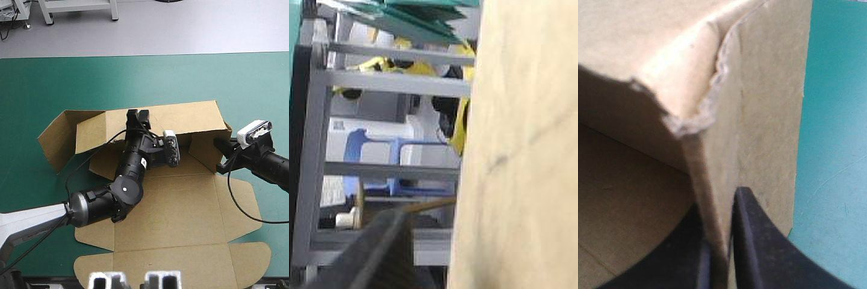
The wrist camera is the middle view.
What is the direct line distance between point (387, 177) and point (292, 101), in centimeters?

146.8 cm

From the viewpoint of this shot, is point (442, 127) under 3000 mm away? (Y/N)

N

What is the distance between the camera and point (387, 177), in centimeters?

343.0 cm

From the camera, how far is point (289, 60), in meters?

2.445 m

